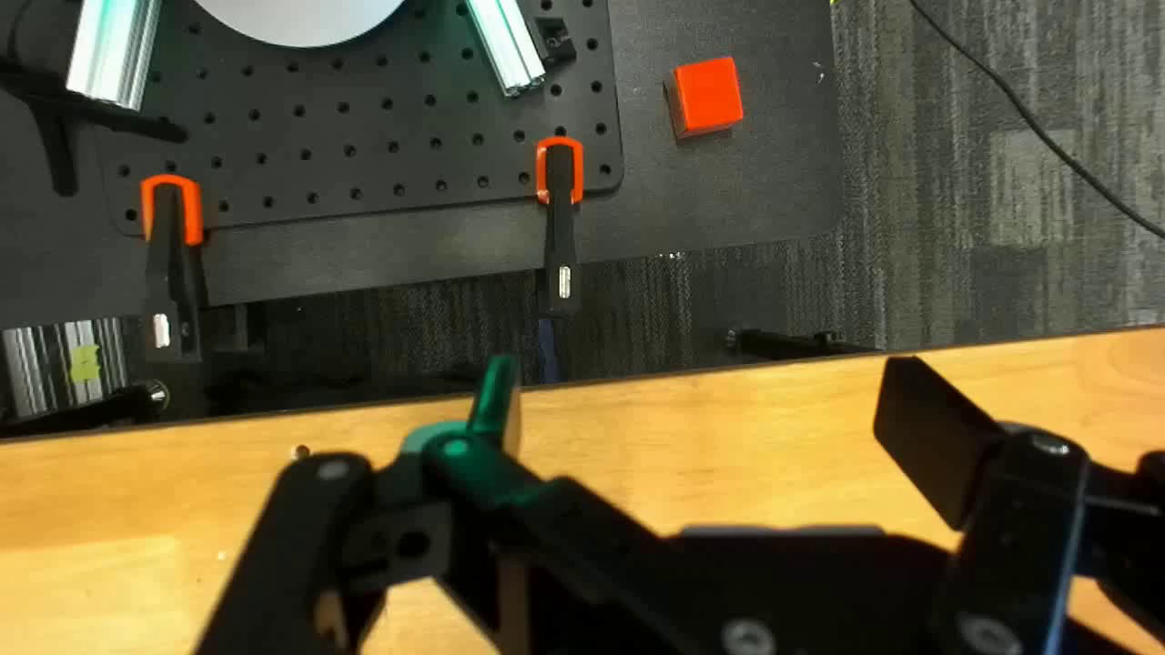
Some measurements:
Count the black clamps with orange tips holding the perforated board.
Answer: There are two clamps with orange tips.
check: width of the red cube @ (709, 95) < 0.02 m? Return a boolean.
Answer: False
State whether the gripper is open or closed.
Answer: It is open.
Next, the distance between the red cube @ (709, 95) and the thing @ (382, 255). [m]
Answer: 0.226
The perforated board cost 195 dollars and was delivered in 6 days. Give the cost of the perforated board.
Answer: 195 dollars
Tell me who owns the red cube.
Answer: Can't tell from the photo.
